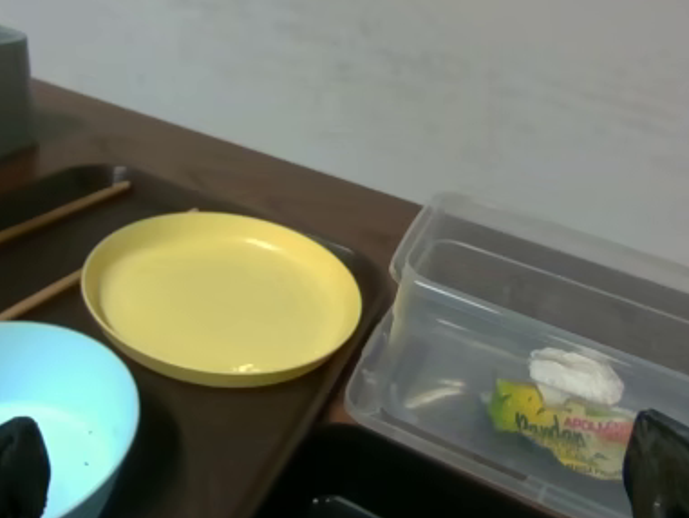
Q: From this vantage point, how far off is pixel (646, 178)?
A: 54.0cm
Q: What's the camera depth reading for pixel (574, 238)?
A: 37.2cm
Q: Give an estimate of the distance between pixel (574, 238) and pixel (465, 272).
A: 7.1cm
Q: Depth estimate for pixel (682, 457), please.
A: 8.0cm
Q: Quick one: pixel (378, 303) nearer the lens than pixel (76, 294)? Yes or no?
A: No
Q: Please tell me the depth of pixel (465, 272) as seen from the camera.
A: 37.3cm
